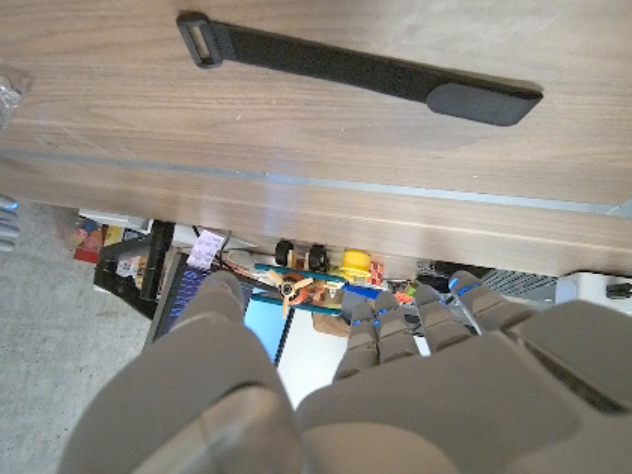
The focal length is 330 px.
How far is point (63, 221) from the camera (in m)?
1.083
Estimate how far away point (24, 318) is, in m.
1.018
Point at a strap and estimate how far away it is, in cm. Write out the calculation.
Position in the image: (355, 68)
Endpoints: (183, 36), (528, 111)
Span in the image = √((528 − 183)² + (111 − 36)²) = 353 px
Actual span ≈ 20.0 cm
Depth = focal length × actual span ÷ span in the image = 330 × 20.0 ÷ 353 = 18.7 cm
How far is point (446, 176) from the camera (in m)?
0.288
